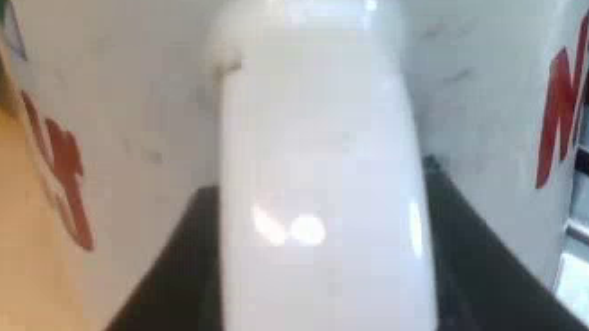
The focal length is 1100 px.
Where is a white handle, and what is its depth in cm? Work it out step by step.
Location: (326, 247)
Edge pixels: (222, 205), (424, 197)
Apparent size = √((424 − 222)² + (205 − 197)²) = 202 px
Actual size ≈ 1.6 cm
Depth = focal length × actual size ÷ apparent size = 1100 × 1.6 ÷ 202 = 8.7 cm
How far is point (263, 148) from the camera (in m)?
0.09
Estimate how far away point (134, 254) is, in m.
0.14
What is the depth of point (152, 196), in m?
0.13
